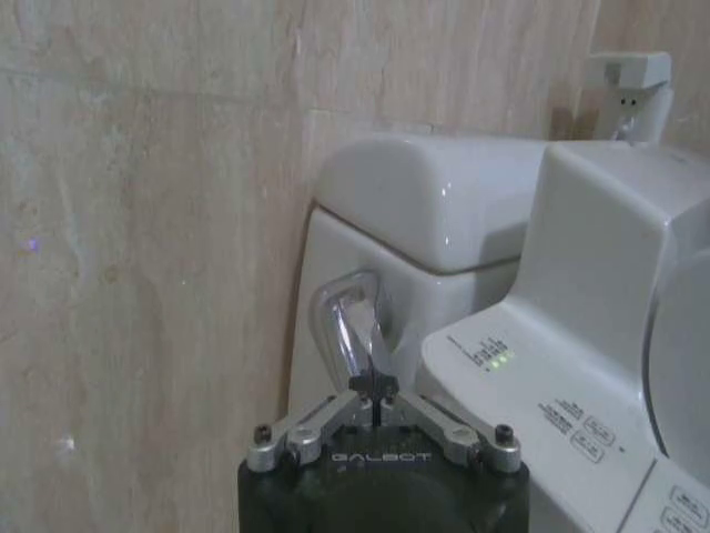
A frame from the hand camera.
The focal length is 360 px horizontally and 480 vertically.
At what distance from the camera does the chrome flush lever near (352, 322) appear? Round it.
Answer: approx. 23cm
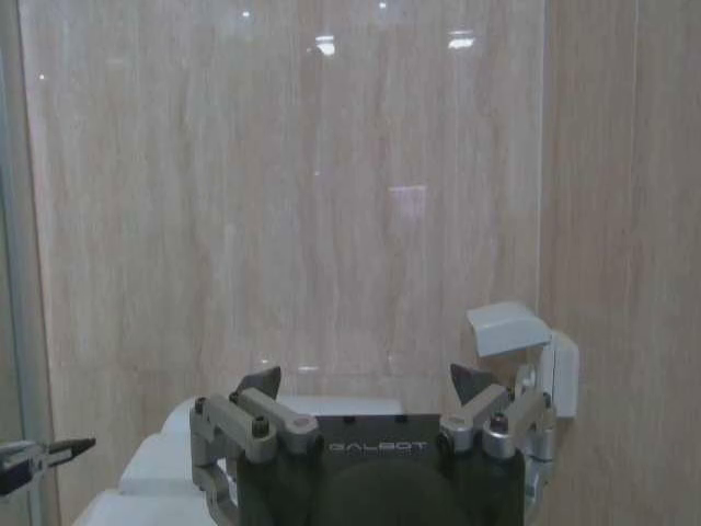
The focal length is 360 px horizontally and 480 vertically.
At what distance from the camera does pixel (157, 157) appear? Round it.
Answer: approx. 74cm
